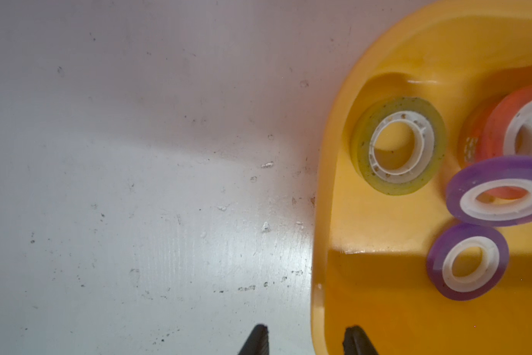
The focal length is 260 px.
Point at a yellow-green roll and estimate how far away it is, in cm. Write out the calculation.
Location: (392, 180)
Endpoints: (350, 146), (445, 146)
Apparent size = 445 - 350 = 95 px
Actual size ≈ 5.2 cm
Depth = focal length * actual size / apparent size = 260 * 5.2 / 95 = 14.2 cm
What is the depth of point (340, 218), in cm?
16.5
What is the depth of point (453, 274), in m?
0.179
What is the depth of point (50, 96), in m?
0.135
